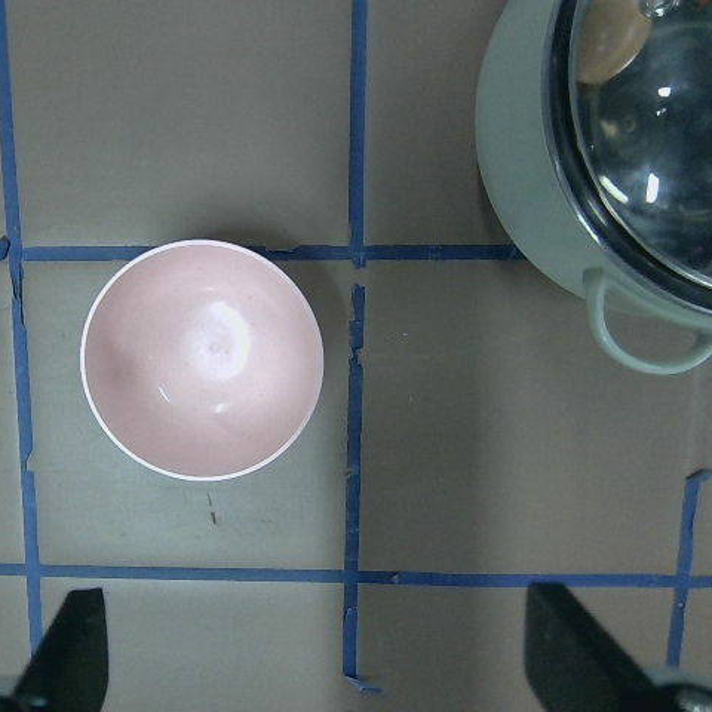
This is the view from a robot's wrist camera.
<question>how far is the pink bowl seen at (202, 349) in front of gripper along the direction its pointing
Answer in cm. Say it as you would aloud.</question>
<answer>Thirty-two centimetres.</answer>
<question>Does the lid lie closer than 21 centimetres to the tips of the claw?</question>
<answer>Nope.</answer>
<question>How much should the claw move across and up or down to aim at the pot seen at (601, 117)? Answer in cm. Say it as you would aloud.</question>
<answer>Right: nineteen centimetres; up: seventeen centimetres.</answer>
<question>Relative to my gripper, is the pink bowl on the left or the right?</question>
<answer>Left.</answer>
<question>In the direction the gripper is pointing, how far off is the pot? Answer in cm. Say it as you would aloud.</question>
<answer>Twenty-six centimetres.</answer>
